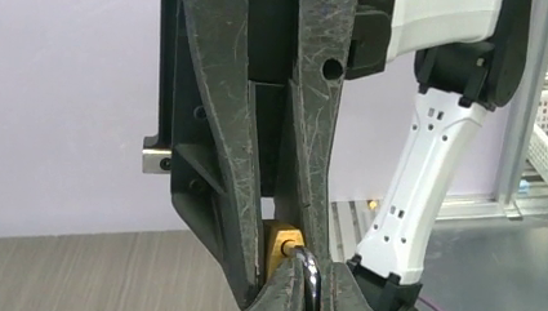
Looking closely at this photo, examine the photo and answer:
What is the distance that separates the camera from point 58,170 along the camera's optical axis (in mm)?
876

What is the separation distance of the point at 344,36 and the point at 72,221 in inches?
31.45

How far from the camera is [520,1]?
478 millimetres

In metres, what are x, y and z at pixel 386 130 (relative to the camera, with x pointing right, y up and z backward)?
(0.172, 0.037, -0.847)

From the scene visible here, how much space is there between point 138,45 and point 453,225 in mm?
530

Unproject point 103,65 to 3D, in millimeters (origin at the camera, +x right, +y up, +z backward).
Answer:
(-230, 121, -792)

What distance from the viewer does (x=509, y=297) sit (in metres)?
0.711

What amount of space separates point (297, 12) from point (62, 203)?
79.6 centimetres

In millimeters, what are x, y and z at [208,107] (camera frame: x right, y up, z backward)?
(-21, 15, -187)

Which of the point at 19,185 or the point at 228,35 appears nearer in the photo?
the point at 228,35

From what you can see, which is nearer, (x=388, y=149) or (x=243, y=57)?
(x=243, y=57)

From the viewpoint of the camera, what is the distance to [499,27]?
0.490 metres

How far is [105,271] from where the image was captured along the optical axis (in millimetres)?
813

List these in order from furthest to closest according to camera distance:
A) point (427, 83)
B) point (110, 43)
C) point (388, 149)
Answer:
point (388, 149), point (110, 43), point (427, 83)

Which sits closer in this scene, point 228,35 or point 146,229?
point 228,35

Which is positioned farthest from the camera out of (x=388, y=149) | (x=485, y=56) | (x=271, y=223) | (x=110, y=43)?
(x=388, y=149)

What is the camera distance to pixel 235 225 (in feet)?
0.584

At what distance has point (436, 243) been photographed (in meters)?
0.814

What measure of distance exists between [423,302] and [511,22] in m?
0.388

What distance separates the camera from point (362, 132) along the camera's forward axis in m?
0.849

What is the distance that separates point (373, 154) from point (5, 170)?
56.1 cm

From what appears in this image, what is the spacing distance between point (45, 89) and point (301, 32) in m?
0.695

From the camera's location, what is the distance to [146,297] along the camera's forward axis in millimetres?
763
